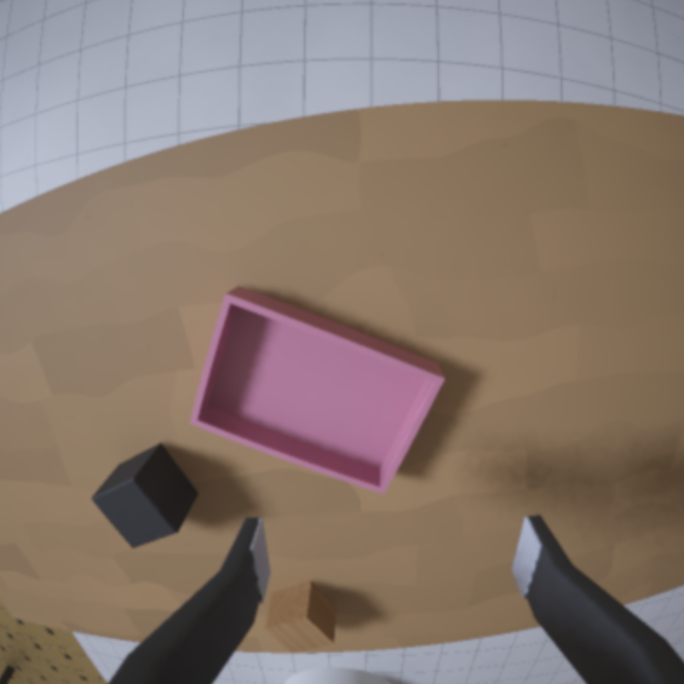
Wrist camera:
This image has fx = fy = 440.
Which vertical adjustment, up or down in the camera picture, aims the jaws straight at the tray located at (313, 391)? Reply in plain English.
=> Go up.
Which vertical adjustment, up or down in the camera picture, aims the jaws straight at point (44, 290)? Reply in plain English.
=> Go up.
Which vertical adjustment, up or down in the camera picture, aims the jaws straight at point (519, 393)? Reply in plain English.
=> Go up.
